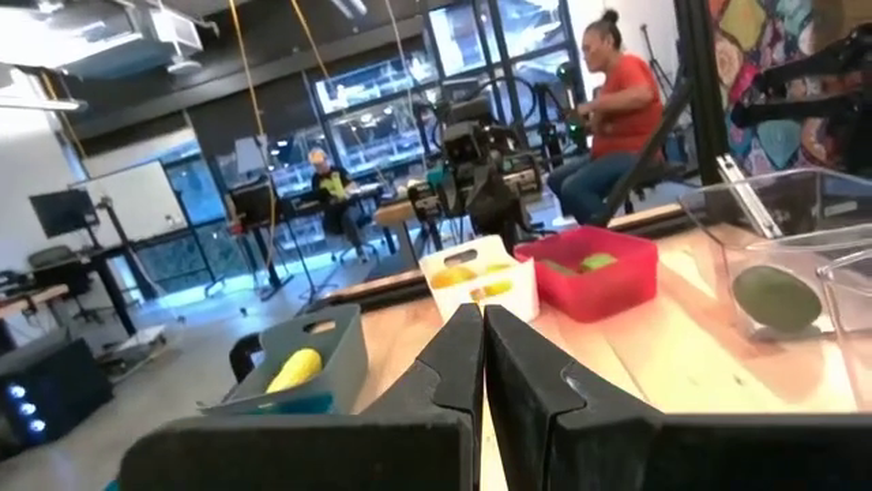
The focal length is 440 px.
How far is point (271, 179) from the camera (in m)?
4.025
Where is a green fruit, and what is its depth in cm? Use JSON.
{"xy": [777, 299], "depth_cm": 38.3}
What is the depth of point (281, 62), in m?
4.153
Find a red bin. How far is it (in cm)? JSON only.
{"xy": [594, 293], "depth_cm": 51.7}
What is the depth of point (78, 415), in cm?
293.8
